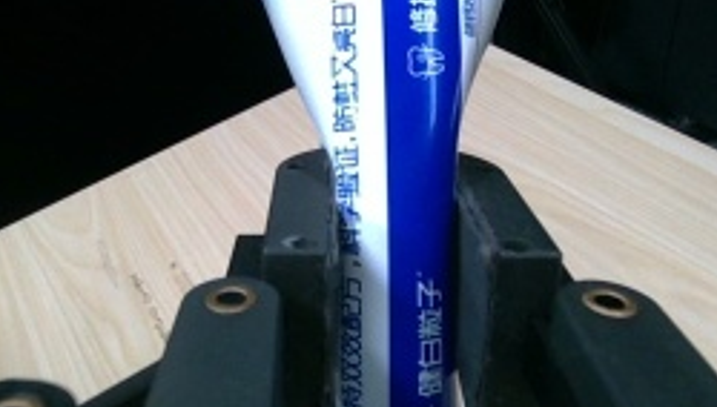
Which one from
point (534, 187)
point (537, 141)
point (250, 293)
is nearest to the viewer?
point (250, 293)

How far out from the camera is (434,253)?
8.6 cm

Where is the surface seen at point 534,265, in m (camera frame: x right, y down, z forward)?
(0.020, 0.007, 0.073)

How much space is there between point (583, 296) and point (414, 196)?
0.080ft

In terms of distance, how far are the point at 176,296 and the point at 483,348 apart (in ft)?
1.039

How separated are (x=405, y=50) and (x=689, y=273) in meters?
0.308

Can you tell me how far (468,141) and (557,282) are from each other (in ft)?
1.212

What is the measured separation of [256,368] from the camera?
0.059 meters

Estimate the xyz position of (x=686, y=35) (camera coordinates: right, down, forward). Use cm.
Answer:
(64.1, -32.9, 122.9)

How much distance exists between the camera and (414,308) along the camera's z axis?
0.086 m

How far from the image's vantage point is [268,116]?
1.611ft

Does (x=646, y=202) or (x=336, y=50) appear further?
(x=646, y=202)

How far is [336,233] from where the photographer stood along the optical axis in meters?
0.083

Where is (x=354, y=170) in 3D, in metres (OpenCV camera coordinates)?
(-0.001, -0.005, 0.084)

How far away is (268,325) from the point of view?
0.064 m

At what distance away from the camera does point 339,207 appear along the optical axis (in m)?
0.085

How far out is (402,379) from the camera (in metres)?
0.088

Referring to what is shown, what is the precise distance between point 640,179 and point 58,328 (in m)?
0.359

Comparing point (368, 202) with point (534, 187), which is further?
point (534, 187)

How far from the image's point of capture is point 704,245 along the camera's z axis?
0.348m

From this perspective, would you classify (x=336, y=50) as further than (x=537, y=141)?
No

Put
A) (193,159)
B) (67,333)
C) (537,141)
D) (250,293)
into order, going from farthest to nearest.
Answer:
(193,159)
(537,141)
(67,333)
(250,293)

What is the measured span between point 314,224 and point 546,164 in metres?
0.355
